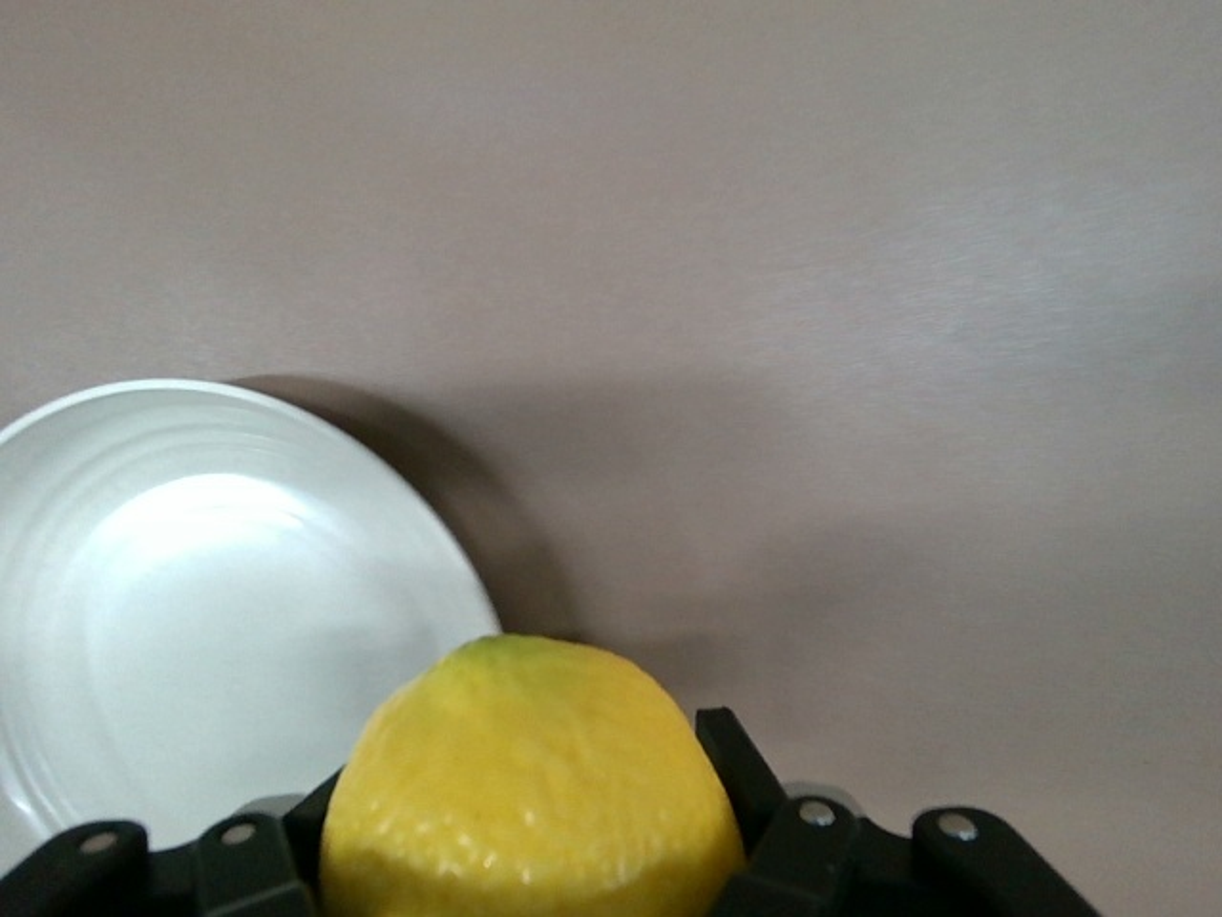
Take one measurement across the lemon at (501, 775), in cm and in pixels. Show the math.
True span ≈ 5.6 cm
Endpoints: (340, 775), (715, 775)
Apparent span = 715 − 340 = 375 px
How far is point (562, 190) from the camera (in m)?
0.204
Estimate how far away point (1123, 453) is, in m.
0.193
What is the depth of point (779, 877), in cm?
9.0
